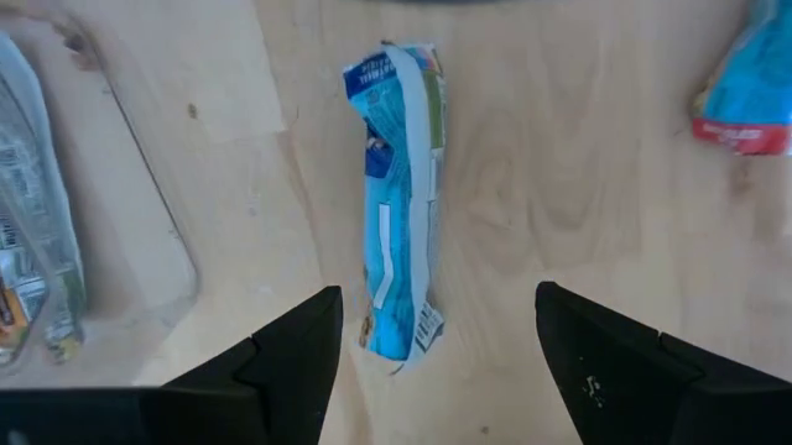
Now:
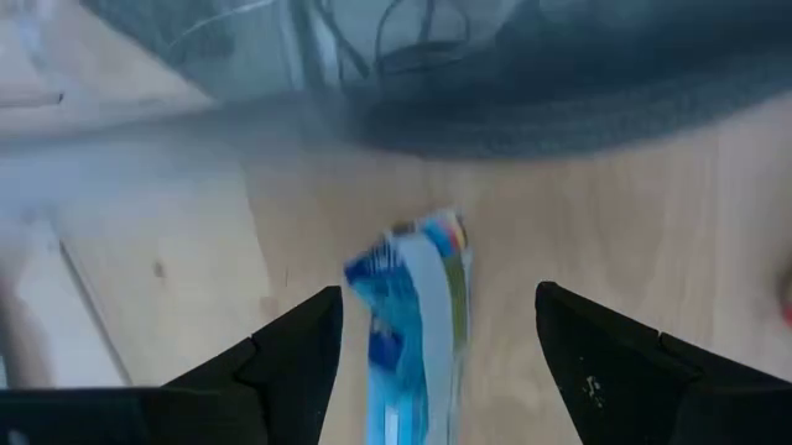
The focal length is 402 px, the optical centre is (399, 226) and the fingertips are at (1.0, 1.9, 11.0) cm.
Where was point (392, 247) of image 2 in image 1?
[381, 54]
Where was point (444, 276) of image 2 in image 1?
[423, 84]
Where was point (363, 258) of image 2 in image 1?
[358, 66]
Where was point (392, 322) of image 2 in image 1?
[382, 126]
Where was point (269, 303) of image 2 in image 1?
[284, 138]
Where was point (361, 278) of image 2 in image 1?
[357, 92]
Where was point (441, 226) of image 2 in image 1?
[419, 51]
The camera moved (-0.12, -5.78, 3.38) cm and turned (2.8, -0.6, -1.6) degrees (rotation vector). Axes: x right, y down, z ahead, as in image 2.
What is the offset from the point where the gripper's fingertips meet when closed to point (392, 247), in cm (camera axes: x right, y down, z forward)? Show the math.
Match in image 1: (381, 54)
Lens distortion: small
With the camera's turn undone = (381, 54) rotated by (-2.8, 0.6, 1.6) degrees = (390, 76)
Shift in y = 76 - 247 = -171 px
Pixels from centre = 76 - 226 = -150 px
Depth = (focal length * move down - pixels from centre * move ahead) / shift = (402 * (-5.78) - (-150) * 3.38) / (-171) = (-2323.56 - (-507)) / (-171) = -1816.56 / (-171) = 10.6 cm
Right of the camera = (x - centre x) * depth / focal length = (392 - 399) * 10.6 / 402 = -0.2 cm
Down from the camera = (y - centre y) * depth / focal length = (247 - 226) * 10.6 / 402 = 0.6 cm
From the fingertips = (right, down, depth) - fingertips = (-0.2, 0.6, 10.6) - (1.0, 1.9, 11.0) = (-1.2, -1.3, -0.4) cm
Between the fingers? maybe
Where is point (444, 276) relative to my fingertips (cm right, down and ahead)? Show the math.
Match in image 1: (423, 84)
Lens distortion: small
With the camera's turn undone = (423, 84) rotated by (-2.8, 0.6, 1.6) degrees = (430, 106)
Shift in y = 106 - 276 = -170 px
Pixels from centre = 106 - 226 = -120 px
Depth = (focal length * move down - pixels from centre * move ahead) / shift = (402 * (-5.78) - (-120) * 3.38) / (-170) = (-2323.56 - (-405.6)) / (-170) = -1917.96 / (-170) = 11.3 cm
Right of the camera = (x - centre x) * depth / focal length = (444 - 399) * 11.3 / 402 = 1.3 cm
Down from the camera = (y - centre y) * depth / focal length = (276 - 226) * 11.3 / 402 = 1.4 cm
From the fingertips = (right, down, depth) - fingertips = (1.3, 1.4, 11.3) - (1.0, 1.9, 11.0) = (0.3, -0.5, 0.3) cm
Between the fingers? yes
